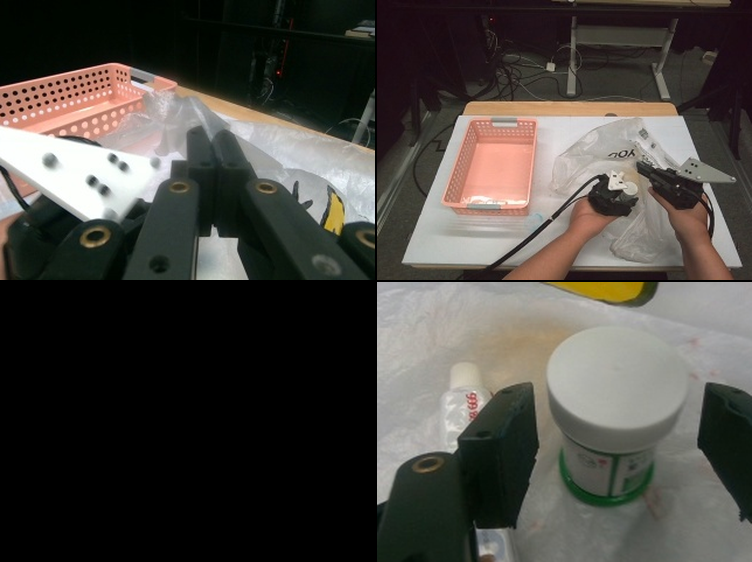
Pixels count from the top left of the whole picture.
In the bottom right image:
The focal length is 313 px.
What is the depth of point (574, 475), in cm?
10.9
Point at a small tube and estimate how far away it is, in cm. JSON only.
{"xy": [462, 394], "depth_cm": 12.4}
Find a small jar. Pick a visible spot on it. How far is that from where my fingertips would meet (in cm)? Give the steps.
Where the fingertips would meet: pixel (616, 413), depth ≈ 10.8 cm
Small jar: pixel (617, 409), depth ≈ 8.1 cm
Ahead = object depth - fingertip depth = 8.1 - 10.8 = -2.7 cm
Right of the fingertips ≈ -0.1 cm
Down from the fingertips ≈ 0.0 cm
Straight-line distance = √(ahead² + right² + down²) = √((-2.7)² + (-0.1)² + 0.0²) = 2.7 cm
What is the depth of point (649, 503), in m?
0.121
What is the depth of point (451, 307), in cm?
17.4
